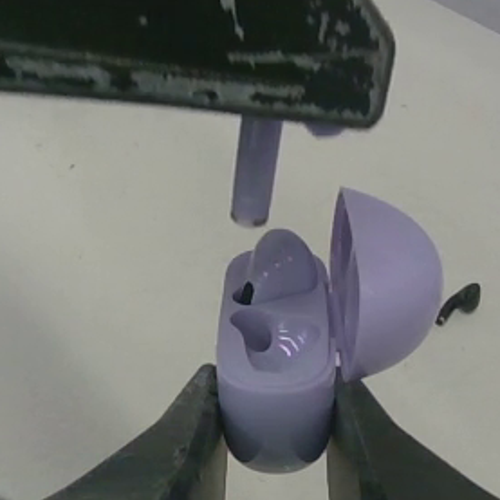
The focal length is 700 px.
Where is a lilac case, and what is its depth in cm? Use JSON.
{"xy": [361, 316], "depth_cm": 11.0}
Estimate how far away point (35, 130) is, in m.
0.484
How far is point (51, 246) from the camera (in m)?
0.404
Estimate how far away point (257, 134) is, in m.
0.105
